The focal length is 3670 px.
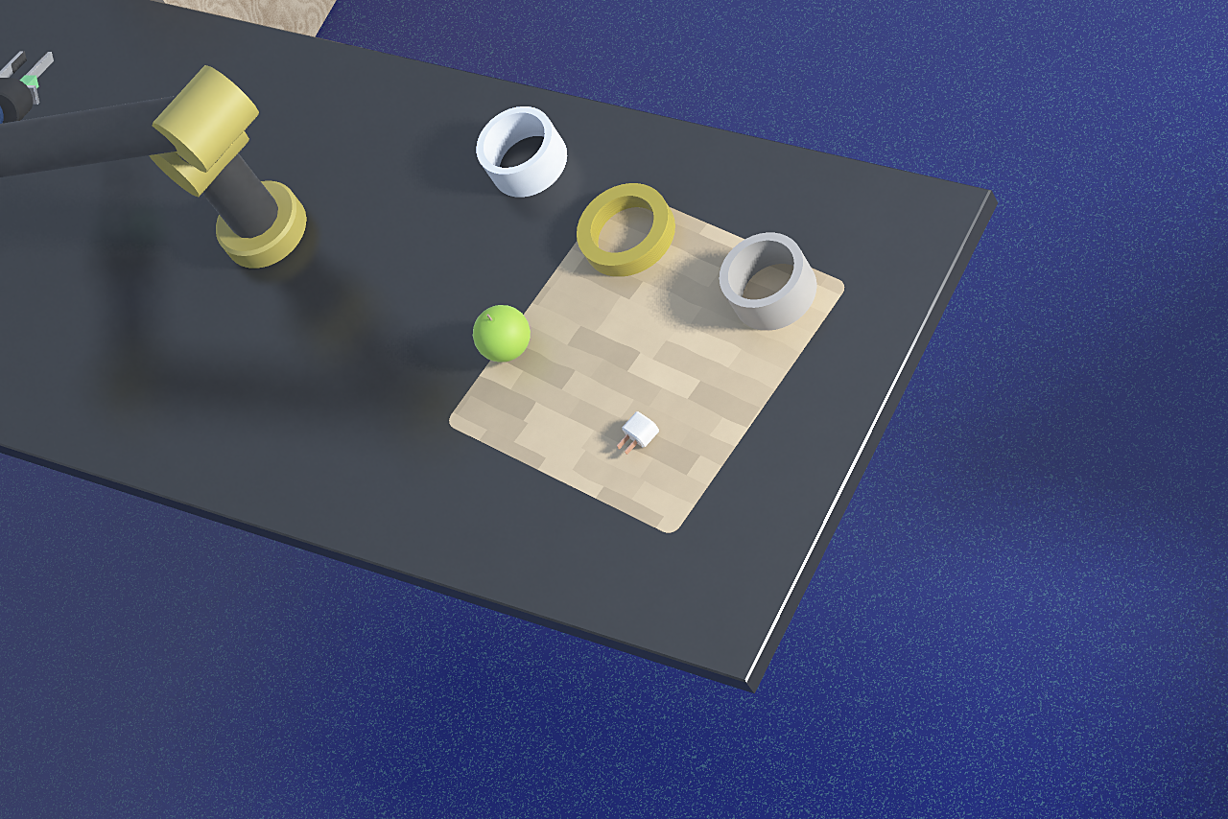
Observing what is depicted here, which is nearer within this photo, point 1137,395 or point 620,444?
point 620,444

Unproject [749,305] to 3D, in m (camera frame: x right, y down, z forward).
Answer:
(0.147, -0.113, 3.965)

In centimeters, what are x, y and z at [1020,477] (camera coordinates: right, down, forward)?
(52.4, 8.7, 472.8)

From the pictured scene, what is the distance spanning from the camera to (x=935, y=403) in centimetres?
483.3

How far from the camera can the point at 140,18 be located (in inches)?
181.02

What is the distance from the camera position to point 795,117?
16.941 ft

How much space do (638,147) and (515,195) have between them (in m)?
0.153

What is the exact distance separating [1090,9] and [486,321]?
1361 millimetres

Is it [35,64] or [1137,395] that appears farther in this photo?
[1137,395]

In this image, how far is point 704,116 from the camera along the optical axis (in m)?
5.224

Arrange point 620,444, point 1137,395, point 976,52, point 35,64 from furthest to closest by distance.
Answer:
point 976,52 > point 1137,395 > point 35,64 > point 620,444

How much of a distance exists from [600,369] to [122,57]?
2.906ft

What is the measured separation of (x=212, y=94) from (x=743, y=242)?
600 mm

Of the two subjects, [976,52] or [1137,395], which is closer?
[1137,395]

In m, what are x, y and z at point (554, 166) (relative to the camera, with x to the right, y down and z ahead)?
(-0.068, -0.279, 4.206)

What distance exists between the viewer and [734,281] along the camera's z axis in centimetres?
401.4

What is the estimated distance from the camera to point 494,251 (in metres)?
4.197

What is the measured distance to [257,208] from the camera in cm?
426.2

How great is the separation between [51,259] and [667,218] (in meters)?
0.818

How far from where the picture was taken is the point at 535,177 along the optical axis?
4197 mm

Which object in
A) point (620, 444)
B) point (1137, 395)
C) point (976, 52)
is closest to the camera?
point (620, 444)

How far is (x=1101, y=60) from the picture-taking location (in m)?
5.020

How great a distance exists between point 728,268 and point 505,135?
1.280 feet
